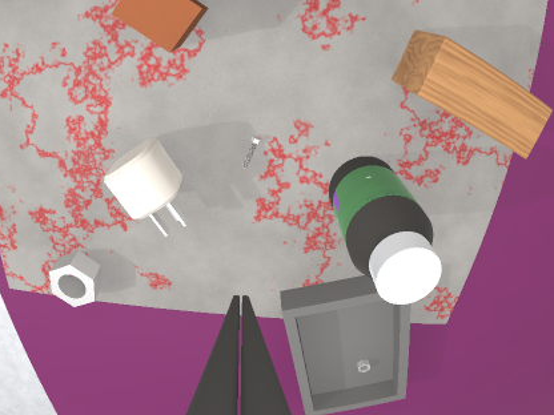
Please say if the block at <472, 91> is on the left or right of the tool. Right
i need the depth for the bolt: 8.9 inches
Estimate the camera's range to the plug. 8.1 inches
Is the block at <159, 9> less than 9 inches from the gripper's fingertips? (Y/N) Y
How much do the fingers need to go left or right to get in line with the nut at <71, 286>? Left by 4.7 inches
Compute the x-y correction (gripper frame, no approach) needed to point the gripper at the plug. Left by 1.9 inches, up by 0.9 inches
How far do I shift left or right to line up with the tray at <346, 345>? Right by 3.1 inches
